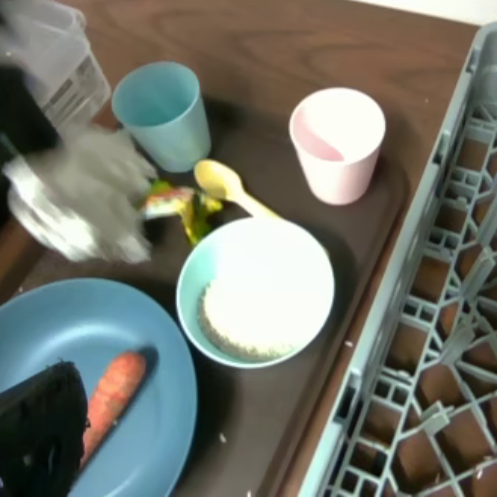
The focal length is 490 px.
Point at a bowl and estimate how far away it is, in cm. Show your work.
Location: (257, 269)
Endpoints: (177, 293), (333, 293)
Span in pixels = 333 - 177 = 156 px
Actual span ≈ 12.0 cm
Distance = focal length × actual span / span in pixels = 490 × 12.0 / 156 = 37.7 cm
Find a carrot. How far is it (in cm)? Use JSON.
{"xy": [124, 375], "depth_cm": 36.8}
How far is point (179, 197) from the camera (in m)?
0.435
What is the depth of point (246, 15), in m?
0.594
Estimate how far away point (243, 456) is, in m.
0.359
